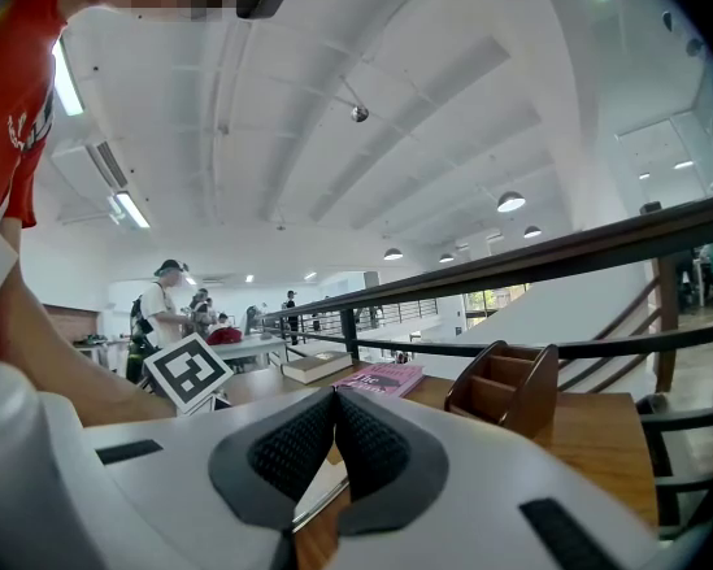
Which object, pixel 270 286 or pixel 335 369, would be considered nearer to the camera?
pixel 335 369

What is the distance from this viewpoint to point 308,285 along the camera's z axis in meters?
5.613

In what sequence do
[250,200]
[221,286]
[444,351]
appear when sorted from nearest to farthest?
[444,351] → [250,200] → [221,286]

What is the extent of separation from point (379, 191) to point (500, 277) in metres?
4.820

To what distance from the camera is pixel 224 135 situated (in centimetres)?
197.4

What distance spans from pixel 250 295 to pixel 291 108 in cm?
437.3

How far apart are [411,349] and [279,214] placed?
4879 millimetres

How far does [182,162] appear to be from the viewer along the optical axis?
7.203 feet

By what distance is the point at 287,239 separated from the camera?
5013 mm

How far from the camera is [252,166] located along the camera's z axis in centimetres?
296.8

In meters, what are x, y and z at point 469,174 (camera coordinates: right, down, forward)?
(2.750, -2.628, 4.064)

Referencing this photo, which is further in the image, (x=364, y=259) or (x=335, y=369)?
(x=364, y=259)

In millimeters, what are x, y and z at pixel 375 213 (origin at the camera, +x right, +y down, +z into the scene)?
(569, -2020, 5381)

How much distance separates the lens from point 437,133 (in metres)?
3.006

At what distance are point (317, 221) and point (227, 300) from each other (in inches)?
129.90

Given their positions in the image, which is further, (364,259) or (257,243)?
(364,259)

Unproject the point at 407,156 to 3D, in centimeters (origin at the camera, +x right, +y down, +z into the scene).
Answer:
(108.1, -263.6, 359.5)

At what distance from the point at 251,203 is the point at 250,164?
1204 millimetres

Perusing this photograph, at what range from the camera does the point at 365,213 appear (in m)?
5.492

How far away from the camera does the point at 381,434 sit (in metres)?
0.070

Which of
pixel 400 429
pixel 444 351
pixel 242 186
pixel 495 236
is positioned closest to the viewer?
pixel 400 429

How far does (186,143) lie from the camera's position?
1918mm

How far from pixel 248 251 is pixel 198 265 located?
1289 mm
